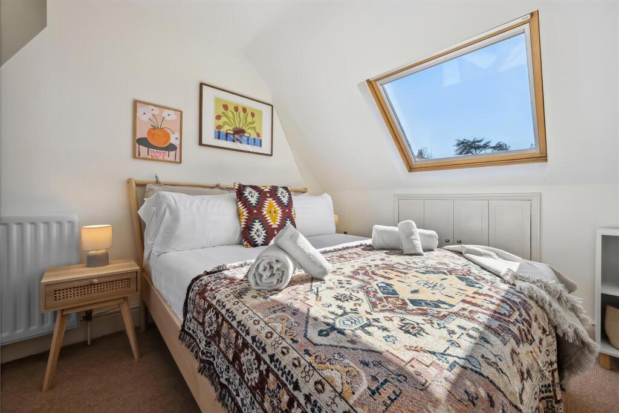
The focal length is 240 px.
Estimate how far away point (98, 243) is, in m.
1.385
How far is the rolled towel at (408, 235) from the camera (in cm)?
134.5
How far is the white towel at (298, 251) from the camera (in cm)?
90.0
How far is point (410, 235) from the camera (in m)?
1.296
